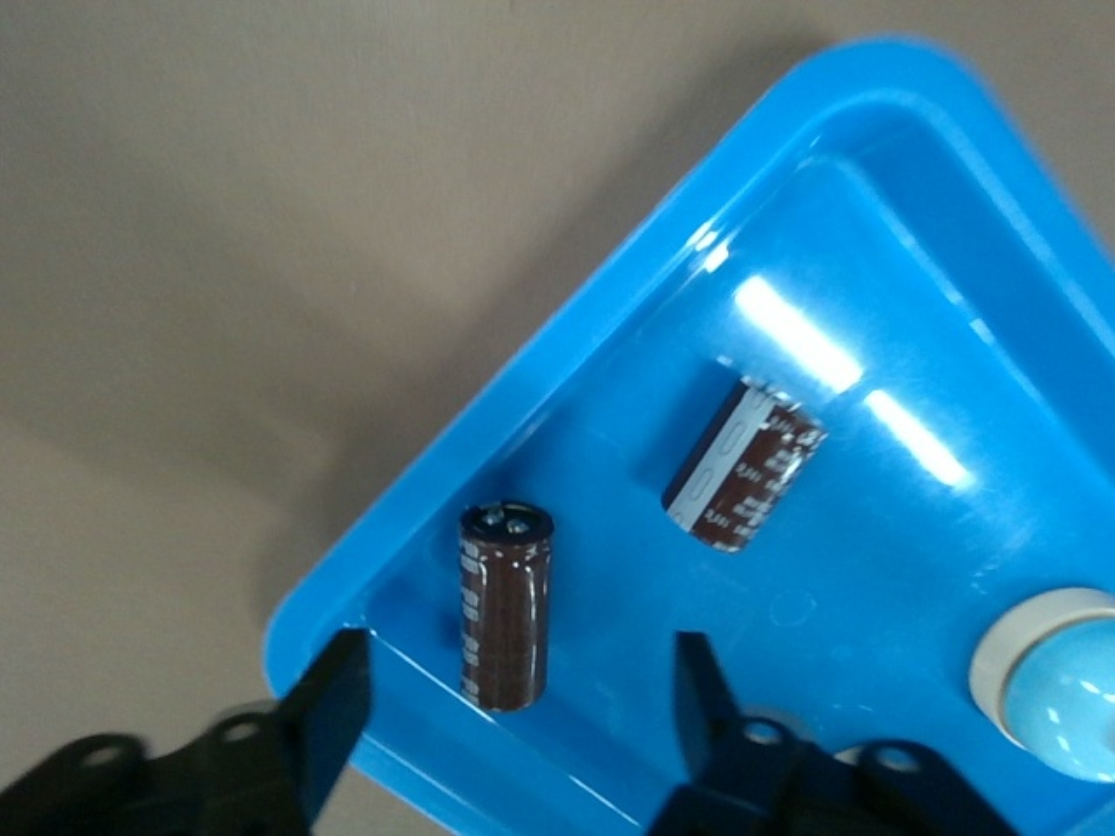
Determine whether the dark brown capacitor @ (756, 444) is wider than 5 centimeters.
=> no
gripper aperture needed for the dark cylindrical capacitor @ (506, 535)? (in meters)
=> around 0.026 meters
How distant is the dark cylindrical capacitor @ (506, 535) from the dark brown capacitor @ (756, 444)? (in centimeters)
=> around 7.8 centimeters
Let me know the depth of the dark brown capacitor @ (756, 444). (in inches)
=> around 7.5 inches
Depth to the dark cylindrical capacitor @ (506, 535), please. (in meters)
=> around 0.203 meters
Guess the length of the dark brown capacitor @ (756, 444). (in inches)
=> around 1.9 inches
